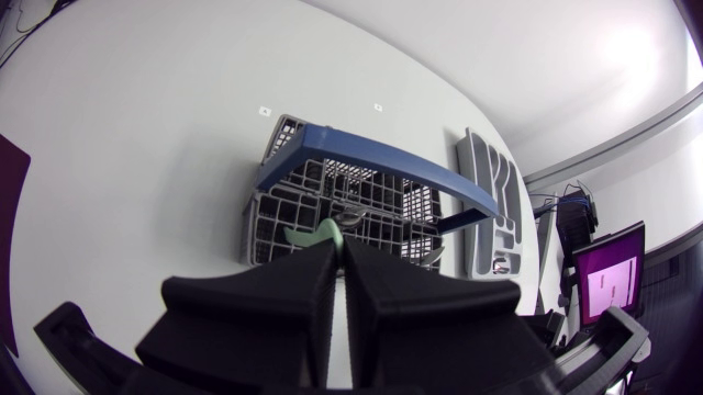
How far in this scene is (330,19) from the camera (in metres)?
0.527

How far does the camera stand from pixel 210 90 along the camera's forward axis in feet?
1.074

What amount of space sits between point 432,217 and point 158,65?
471mm

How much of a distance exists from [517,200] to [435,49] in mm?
510

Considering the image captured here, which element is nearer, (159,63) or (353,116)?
(159,63)

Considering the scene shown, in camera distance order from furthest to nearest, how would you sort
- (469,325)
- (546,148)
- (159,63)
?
(546,148) > (159,63) > (469,325)

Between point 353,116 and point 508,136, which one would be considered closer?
point 353,116

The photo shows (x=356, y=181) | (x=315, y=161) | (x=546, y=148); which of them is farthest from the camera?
(x=546, y=148)

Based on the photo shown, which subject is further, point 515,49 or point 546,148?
point 546,148

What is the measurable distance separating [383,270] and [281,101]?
370 millimetres

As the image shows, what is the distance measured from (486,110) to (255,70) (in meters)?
0.822

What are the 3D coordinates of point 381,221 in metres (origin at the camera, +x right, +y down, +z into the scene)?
(0.041, 0.043, 0.248)

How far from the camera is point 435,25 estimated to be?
54.3 cm

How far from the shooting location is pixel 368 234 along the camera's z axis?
240mm

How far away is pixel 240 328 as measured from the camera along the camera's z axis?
1.46 inches

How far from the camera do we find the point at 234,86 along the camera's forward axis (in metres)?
0.350

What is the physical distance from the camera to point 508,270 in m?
0.552

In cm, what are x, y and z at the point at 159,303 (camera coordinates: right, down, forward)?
(-21.5, 14.7, 20.9)

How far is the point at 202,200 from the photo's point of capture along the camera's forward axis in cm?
27.9

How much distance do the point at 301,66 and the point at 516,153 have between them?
3.641ft

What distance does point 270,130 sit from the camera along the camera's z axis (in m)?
0.357

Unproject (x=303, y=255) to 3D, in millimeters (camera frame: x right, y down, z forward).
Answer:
(-12, 25, 78)

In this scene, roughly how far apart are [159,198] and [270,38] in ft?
1.155
